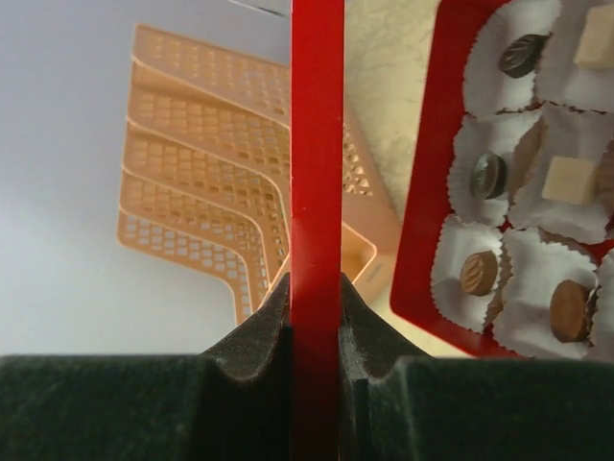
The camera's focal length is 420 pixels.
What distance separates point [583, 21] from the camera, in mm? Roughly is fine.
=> around 252mm
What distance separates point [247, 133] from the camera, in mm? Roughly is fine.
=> around 574mm
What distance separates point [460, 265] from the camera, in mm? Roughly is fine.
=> around 330mm
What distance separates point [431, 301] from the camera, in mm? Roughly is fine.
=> around 345mm
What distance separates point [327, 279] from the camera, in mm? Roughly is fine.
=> around 92mm
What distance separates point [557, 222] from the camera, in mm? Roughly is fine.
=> around 253mm
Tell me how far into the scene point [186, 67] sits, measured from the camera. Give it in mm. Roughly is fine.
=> around 482mm
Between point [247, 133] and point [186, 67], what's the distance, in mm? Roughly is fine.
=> around 120mm
